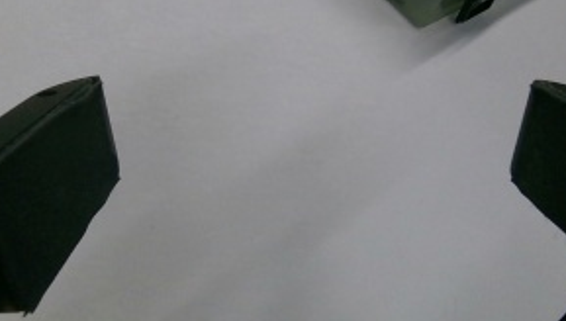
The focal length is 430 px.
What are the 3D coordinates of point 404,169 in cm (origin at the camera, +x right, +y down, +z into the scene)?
(5.8, 0.4, 20.1)

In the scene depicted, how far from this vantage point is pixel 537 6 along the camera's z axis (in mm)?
264

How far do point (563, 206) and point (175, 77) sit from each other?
0.576ft

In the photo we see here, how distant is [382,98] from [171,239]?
124 millimetres

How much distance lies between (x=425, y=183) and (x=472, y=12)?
117mm

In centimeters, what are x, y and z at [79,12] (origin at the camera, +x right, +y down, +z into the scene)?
(-10.8, -7.8, 22.1)

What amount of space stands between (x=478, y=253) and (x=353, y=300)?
62mm

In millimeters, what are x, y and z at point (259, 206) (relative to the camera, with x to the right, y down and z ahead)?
(-10, 20, 185)

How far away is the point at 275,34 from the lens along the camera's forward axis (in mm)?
230

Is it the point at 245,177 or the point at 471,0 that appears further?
the point at 471,0

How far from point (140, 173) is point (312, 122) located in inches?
3.26

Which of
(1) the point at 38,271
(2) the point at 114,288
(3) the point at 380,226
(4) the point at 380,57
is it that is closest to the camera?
(1) the point at 38,271

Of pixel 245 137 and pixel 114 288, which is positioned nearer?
pixel 114 288

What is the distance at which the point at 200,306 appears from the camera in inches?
6.52

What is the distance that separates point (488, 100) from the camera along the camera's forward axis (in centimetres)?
22.5

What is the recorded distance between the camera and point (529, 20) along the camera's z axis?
0.845ft

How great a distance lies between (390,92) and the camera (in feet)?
0.724

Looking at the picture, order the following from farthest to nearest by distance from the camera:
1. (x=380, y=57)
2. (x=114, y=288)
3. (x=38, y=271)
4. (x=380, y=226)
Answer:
(x=380, y=57) > (x=380, y=226) > (x=114, y=288) > (x=38, y=271)

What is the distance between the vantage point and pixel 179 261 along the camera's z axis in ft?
0.563

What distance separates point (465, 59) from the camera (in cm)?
23.6

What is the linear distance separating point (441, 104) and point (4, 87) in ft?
0.703

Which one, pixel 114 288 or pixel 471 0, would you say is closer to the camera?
pixel 114 288

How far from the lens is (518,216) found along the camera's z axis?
0.198 meters
